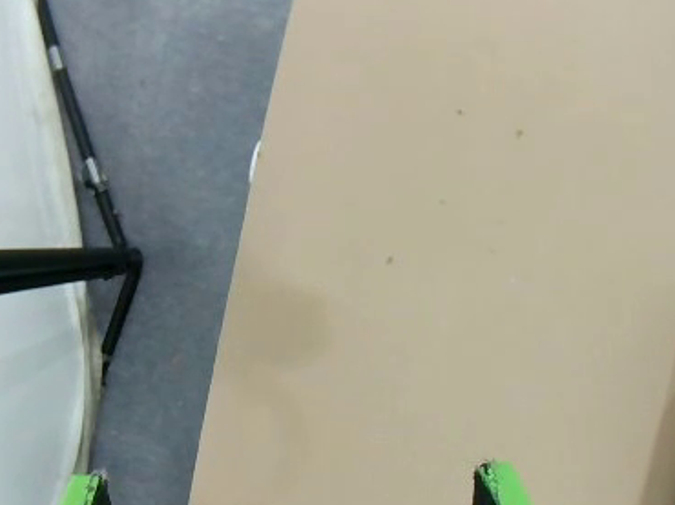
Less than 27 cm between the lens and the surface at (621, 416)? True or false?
false
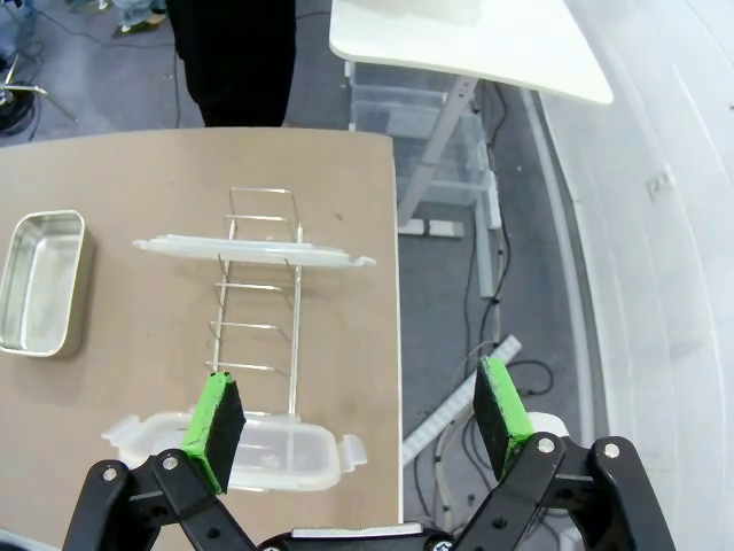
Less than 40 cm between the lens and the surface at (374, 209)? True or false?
false
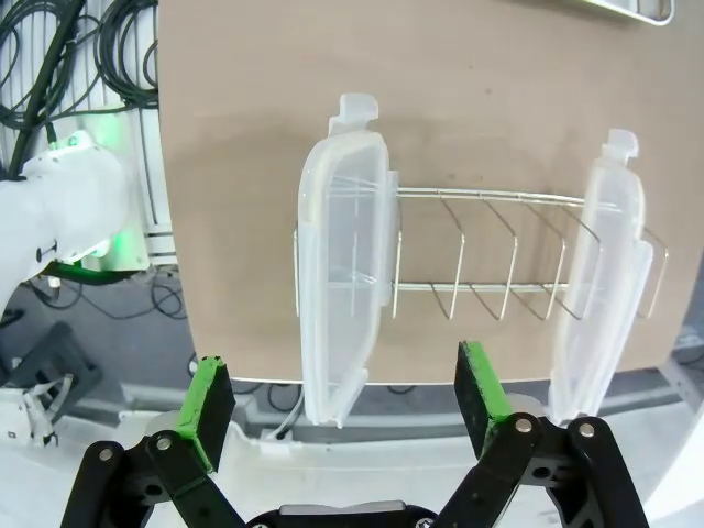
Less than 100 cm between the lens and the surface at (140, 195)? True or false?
true
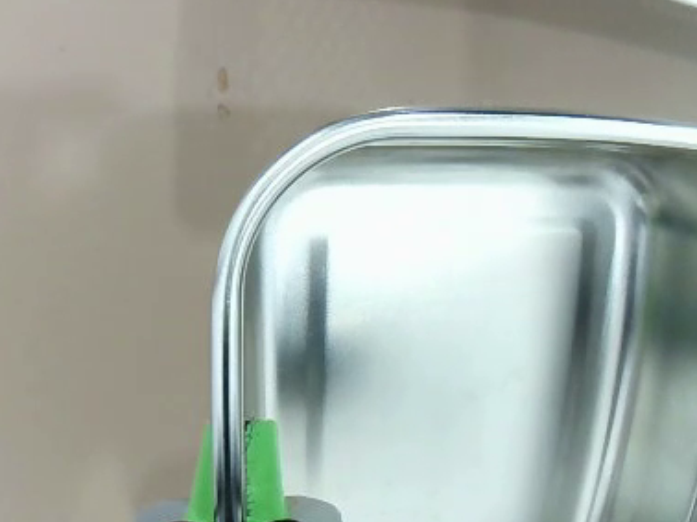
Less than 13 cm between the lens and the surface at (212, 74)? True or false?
false
